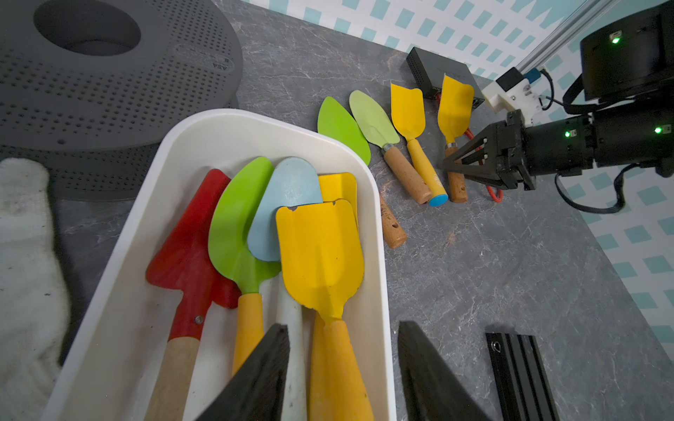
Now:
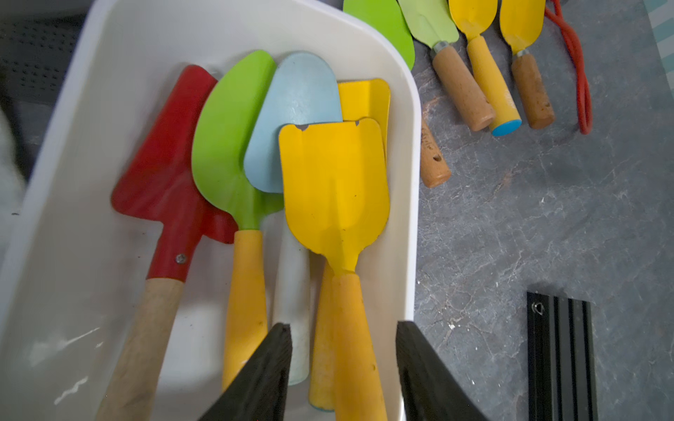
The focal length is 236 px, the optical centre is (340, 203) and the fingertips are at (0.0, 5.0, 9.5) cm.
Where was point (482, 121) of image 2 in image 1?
[424, 197]
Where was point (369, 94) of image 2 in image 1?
[341, 182]
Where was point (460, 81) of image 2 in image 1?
[404, 170]
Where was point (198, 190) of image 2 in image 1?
[211, 263]
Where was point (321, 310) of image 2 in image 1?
[314, 361]
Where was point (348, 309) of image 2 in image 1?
[339, 349]
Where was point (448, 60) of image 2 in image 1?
[394, 156]
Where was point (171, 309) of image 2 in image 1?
[191, 365]
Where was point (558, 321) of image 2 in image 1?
[513, 356]
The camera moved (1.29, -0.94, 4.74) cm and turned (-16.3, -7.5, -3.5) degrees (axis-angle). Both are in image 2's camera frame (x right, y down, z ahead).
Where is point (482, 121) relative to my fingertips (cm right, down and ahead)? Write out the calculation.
In image 1: (424, 197)
Lens distortion: small
Corrected for the turn = (424, 197) rotated by (16.3, 7.5, 3.5) degrees = (468, 132)
Shift in x = 468 - 482 = -14 px
Pixels from centre = 468 - 340 = 128 px
Depth = (focal length × move right - pixels from centre × move ahead) / shift = (236 × 1.29 - 128 × 4.74) / (-14) = (304.44 - 606.72) / (-14) = -302.28 / (-14) = 21.6 cm
Right of the camera ≈ 13.0 cm
Down from the camera ≈ -7.1 cm
Offset = (right, down, depth) - fingertips = (13.0, -7.1, 21.6) - (0.0, 5.0, 9.5) = (13.0, -12.1, 12.1) cm
Between the fingers? no
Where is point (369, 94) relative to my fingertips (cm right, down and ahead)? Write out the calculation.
In image 1: (341, 182)
Lens distortion: small, but non-square pixels can throw off triangulation
Estimated depth ≈ 16.3 cm
Right of the camera ≈ 2.0 cm
Down from the camera ≈ -7.1 cm
Offset = (right, down, depth) - fingertips = (2.0, -7.1, 16.3) - (0.0, 5.0, 9.5) = (2.0, -12.1, 6.8) cm
Between the fingers? no
